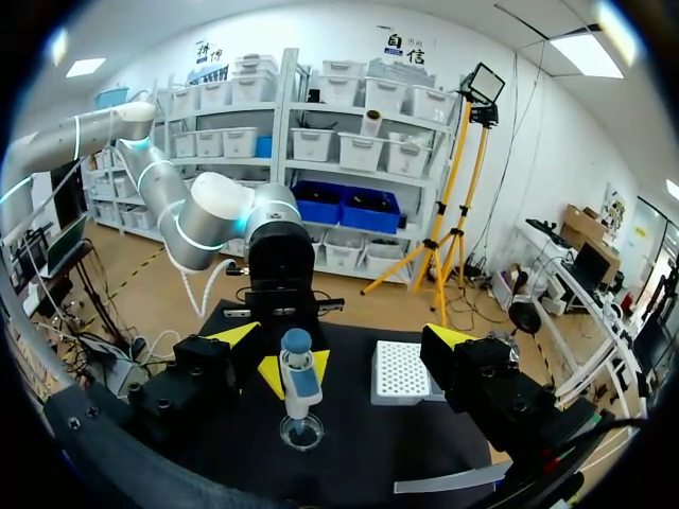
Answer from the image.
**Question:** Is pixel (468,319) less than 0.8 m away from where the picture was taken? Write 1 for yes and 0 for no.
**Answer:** 0

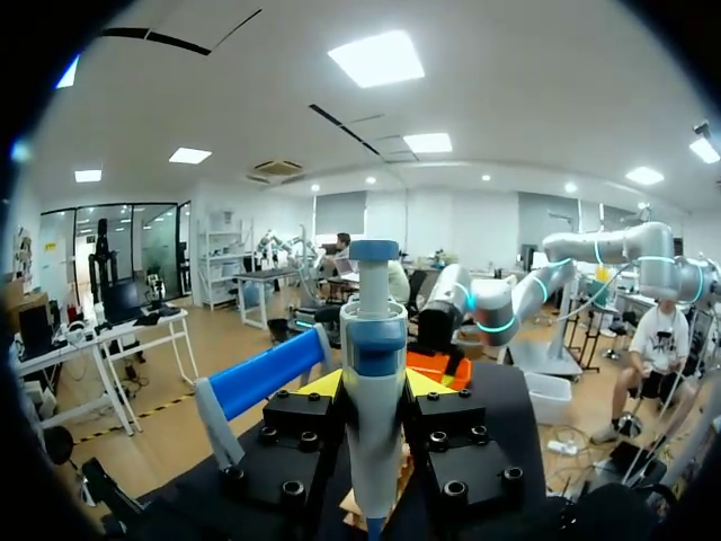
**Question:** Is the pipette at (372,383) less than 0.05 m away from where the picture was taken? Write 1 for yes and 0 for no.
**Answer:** 0

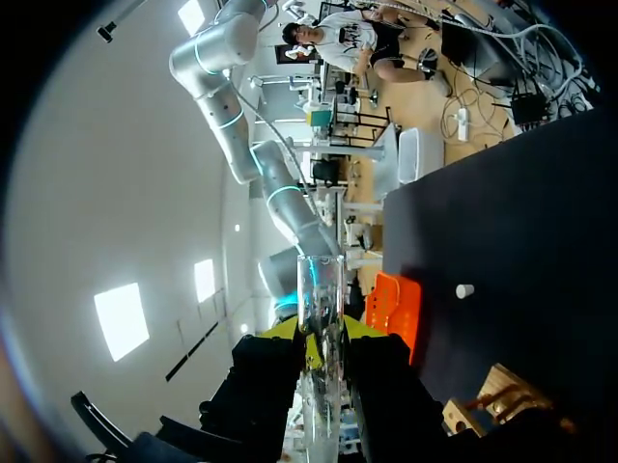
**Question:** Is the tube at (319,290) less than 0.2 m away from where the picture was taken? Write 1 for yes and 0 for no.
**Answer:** 1

